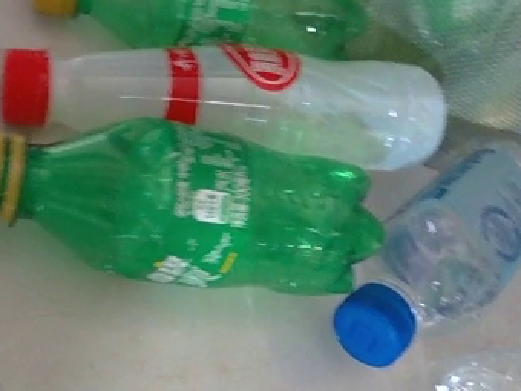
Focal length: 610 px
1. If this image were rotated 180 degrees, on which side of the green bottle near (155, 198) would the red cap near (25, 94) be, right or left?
right
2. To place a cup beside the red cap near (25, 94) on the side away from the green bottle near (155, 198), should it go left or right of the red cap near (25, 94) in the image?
left
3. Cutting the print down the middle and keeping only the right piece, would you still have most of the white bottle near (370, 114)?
yes
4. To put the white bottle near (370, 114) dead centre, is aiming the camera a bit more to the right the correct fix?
yes
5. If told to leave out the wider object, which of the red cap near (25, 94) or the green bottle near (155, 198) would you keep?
the red cap
